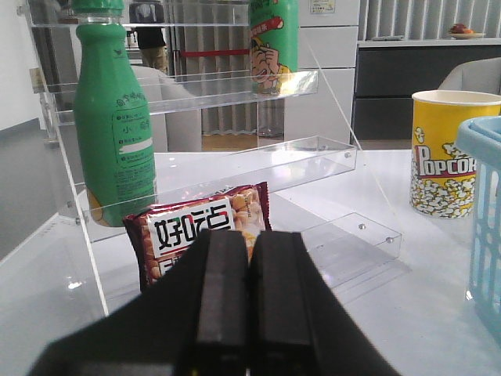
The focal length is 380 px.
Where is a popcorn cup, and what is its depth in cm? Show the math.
Location: (442, 172)
Edges: (453, 217), (457, 91)
Apparent size = √((457 − 453)² + (217 − 91)²) = 126 px
True size ≈ 19.5 cm
Depth = focal length × true size ÷ apparent size = 380 × 19.5 ÷ 126 = 58.8 cm
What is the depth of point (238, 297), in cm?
8.4
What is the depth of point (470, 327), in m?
0.370
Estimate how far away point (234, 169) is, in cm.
75.8
